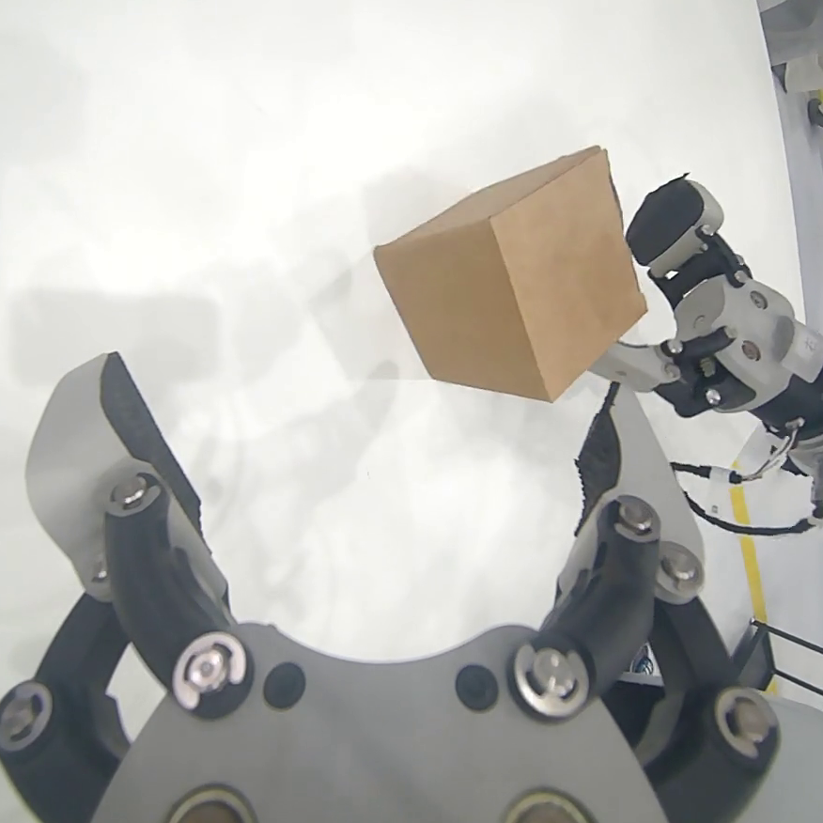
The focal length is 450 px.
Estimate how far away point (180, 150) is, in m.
0.174
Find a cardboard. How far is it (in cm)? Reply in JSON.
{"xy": [514, 287], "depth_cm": 16.4}
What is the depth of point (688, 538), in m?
0.082
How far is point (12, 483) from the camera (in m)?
0.153
